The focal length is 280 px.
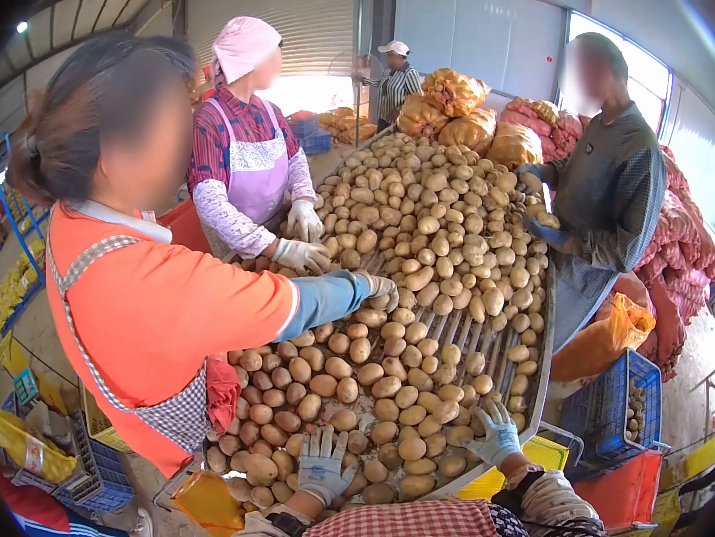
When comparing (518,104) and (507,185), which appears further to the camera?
(518,104)

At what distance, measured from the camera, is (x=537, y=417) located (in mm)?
462

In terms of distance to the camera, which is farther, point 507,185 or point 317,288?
point 507,185

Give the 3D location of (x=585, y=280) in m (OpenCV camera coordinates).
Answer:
(0.759, 0.034, 0.678)

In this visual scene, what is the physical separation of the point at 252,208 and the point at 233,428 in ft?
2.099

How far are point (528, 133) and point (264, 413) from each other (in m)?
1.794

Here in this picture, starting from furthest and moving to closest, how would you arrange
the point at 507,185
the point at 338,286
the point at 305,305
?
the point at 507,185
the point at 338,286
the point at 305,305

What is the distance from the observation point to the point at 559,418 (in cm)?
98.1

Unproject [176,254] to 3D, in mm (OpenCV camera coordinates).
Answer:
(-210, -18, 269)

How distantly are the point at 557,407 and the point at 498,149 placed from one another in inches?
59.31

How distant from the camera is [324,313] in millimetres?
482

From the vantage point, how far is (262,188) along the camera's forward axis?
80.2cm

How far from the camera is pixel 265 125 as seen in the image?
76.5 cm

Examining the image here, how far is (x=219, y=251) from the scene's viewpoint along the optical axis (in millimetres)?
899

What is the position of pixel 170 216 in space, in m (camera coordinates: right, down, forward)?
(-1.009, -0.289, 1.220)

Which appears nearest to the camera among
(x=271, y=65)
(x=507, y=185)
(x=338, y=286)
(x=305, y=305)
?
(x=305, y=305)

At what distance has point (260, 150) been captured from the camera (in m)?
0.729

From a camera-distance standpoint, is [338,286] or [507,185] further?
[507,185]

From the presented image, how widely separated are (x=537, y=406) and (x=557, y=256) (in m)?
0.556

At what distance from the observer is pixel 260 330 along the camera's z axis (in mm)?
374

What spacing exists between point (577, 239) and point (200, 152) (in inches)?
43.13

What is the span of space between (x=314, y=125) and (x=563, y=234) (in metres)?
3.380

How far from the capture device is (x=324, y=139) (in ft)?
11.236
